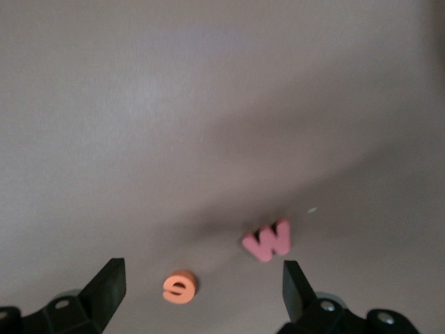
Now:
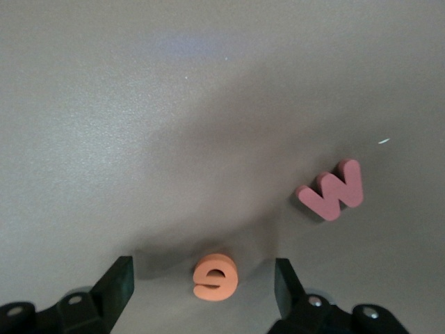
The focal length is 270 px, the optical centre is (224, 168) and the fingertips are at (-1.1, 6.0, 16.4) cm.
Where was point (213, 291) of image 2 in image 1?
[175, 297]
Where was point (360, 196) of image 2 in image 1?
[287, 248]
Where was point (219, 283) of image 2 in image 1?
[180, 292]
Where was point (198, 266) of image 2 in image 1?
[167, 278]
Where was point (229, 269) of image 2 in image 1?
[189, 285]
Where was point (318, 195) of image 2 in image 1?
[257, 243]
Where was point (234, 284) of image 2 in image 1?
[191, 295]
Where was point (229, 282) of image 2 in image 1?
[187, 293]
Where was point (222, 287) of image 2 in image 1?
[182, 295]
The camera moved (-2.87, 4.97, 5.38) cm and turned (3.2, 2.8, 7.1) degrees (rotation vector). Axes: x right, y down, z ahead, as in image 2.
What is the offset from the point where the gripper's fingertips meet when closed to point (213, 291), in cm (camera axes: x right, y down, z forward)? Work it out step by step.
In image 1: (175, 297)
Lens distortion: small
Without the rotation = (175, 297) rotated by (-3.2, -2.8, -7.1) degrees = (178, 323)
Disparity in x = 178 - 213 = -35 px
Pixels from centre = 178 - 224 = -46 px
Depth = (focal length × move right - pixels from centre × move ahead) / disparity = (270 × (-2.87) - (-46) × 5.38) / (-35) = (-774.9 - (-247.48)) / (-35) = -527.42 / (-35) = 15.1 cm
Right of the camera = (x - centre x) × depth / focal length = (213 - 224) × 15.1 / 270 = -0.6 cm
Down from the camera = (y - centre y) × depth / focal length = (291 - 168) × 15.1 / 270 = 6.9 cm
From the fingertips = (right, down, depth) - fingertips = (-0.6, 6.9, 15.1) - (-1.1, 6.0, 16.4) = (0.5, 0.9, -1.3) cm
Would closing now pinch that exact spot? yes
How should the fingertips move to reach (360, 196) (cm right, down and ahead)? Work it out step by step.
In image 1: (287, 248)
Lens distortion: small
Without the rotation = (287, 248) rotated by (-3.2, -2.8, -7.1) degrees = (285, 256)
Disparity in x = 285 - 360 = -75 px
Pixels from centre = 285 - 224 = 61 px
Depth = (focal length × move right - pixels from centre × move ahead) / disparity = (270 × (-2.87) - 61 × 5.38) / (-75) = (-774.9 - 328.18) / (-75) = -1103.08 / (-75) = 14.7 cm
Right of the camera = (x - centre x) × depth / focal length = (360 - 224) × 14.7 / 270 = 7.4 cm
Down from the camera = (y - centre y) × depth / focal length = (196 - 168) × 14.7 / 270 = 1.5 cm
From the fingertips = (right, down, depth) - fingertips = (7.4, 1.5, 14.7) - (-1.1, 6.0, 16.4) = (8.5, -4.5, -1.7) cm
Would closing now pinch that exact spot? no
